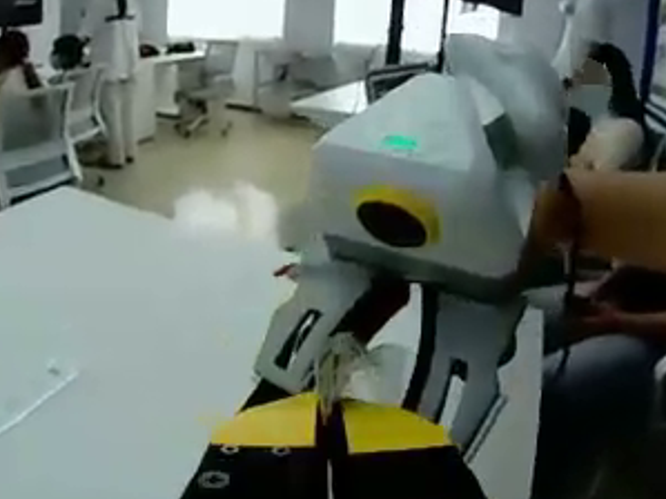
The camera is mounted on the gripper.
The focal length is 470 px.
I'd like the distance from the camera to pixel (12, 12). (Unit: feet) Leave out the unit.
8.6
Not the pixel distance, the real one: how far is pixel (286, 137) from pixel (355, 444) in feet? Leave out the unit.
15.3
Which one's nearer, pixel (611, 141) or pixel (159, 61)?
pixel (611, 141)
I'd like the distance from the camera to pixel (442, 143). (Unit: feet) Leave out the unit.
0.4
Quick one: depth of pixel (355, 444) in feet? Leave out the unit.
0.3
how far pixel (163, 186) from pixel (611, 141)
(Unit: feet) Leave out the unit.
9.5
